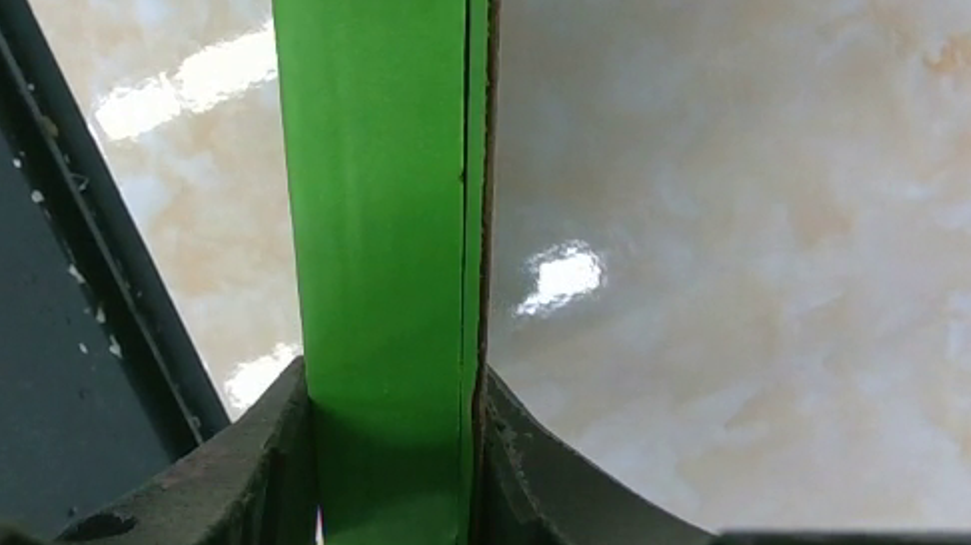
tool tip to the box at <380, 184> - 0.058 m
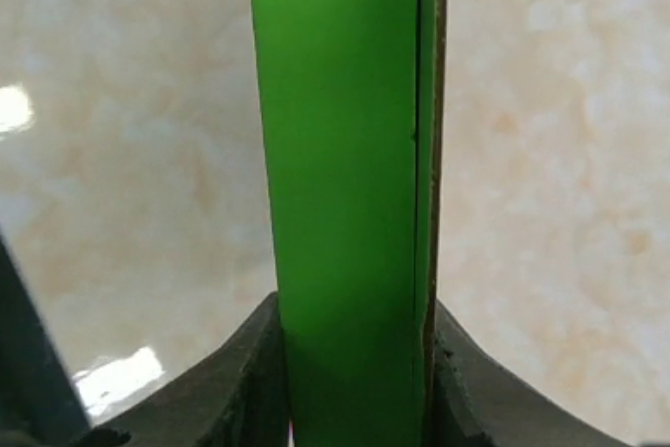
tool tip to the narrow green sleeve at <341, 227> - 0.046 m
